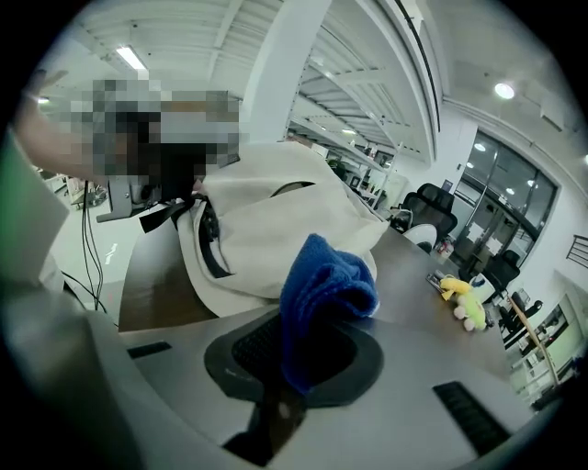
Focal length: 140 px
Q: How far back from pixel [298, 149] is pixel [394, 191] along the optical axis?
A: about 396.7 cm
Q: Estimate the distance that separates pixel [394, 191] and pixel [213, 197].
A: about 562.6 cm
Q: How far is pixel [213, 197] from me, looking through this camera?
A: about 18.9 cm
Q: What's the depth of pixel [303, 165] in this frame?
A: about 26.1 cm
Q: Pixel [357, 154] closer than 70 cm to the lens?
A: no
